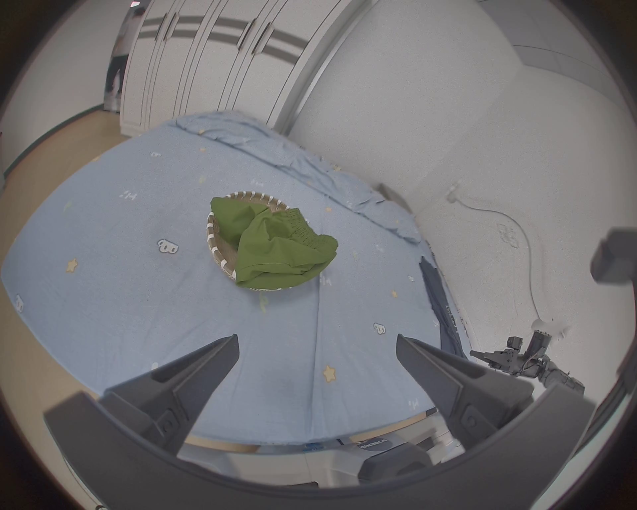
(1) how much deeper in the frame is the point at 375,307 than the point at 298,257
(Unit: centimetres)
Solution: 19.4 centimeters.
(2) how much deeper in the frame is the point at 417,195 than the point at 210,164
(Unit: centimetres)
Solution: 122.2 centimeters.
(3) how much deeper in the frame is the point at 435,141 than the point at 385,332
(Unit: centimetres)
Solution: 92.5 centimeters.
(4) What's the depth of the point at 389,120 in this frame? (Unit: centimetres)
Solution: 134.1 centimeters.
